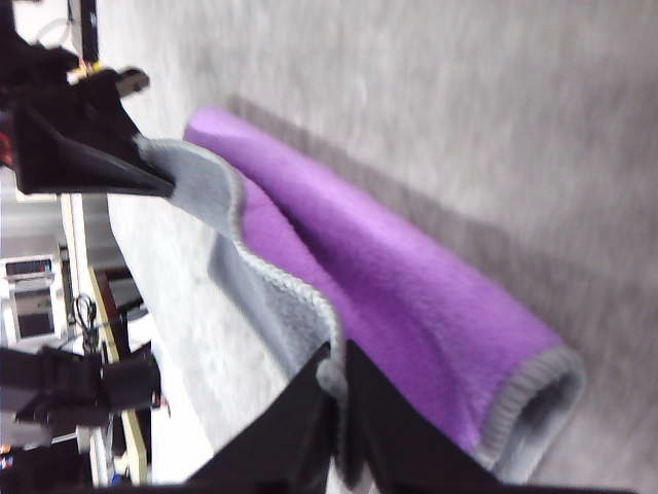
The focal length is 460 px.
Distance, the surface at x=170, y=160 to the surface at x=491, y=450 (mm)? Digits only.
194
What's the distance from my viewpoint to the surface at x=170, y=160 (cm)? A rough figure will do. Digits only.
23
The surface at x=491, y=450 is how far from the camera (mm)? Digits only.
116
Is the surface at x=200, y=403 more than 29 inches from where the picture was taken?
no
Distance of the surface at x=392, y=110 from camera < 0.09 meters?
no
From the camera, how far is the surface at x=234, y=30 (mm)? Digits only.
273
